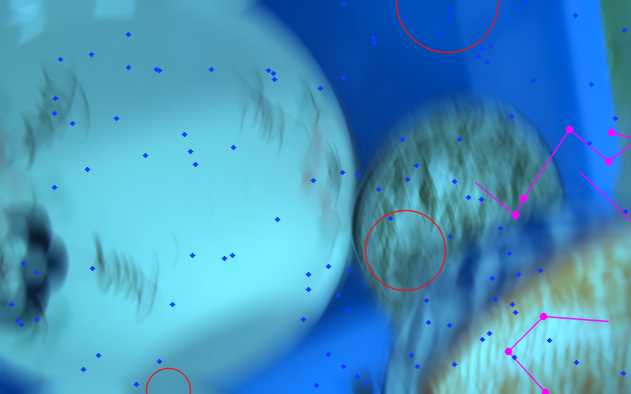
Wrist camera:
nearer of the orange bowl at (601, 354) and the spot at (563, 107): the orange bowl at (601, 354)
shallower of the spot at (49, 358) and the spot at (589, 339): the spot at (589, 339)
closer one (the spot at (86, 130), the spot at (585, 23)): the spot at (585, 23)
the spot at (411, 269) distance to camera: 21.1 centimeters
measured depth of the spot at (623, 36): 16.8 centimeters
